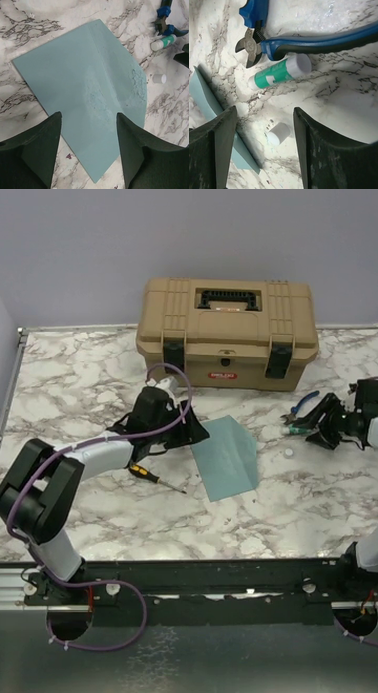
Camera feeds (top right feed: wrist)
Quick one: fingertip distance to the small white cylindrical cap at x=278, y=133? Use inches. Around 2 in, I'd say.
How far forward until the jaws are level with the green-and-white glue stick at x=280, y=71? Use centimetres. About 2 cm along the axis.
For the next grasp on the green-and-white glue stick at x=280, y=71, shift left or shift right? right
